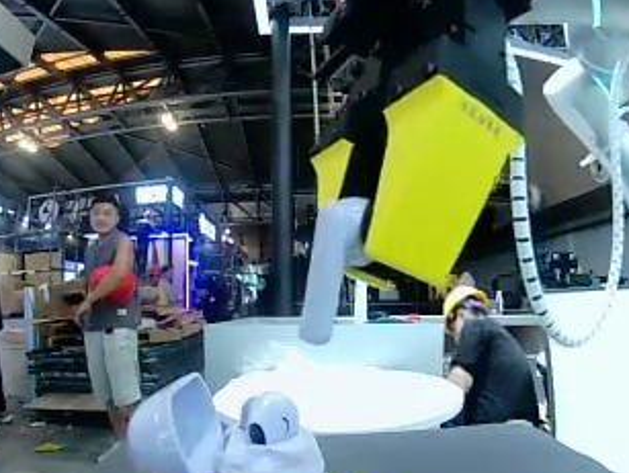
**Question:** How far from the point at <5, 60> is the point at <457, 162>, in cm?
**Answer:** 421.0

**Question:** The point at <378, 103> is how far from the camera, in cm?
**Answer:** 11.2

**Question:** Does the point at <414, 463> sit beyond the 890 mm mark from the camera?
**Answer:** no

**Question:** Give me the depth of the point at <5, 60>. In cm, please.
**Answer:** 287.7

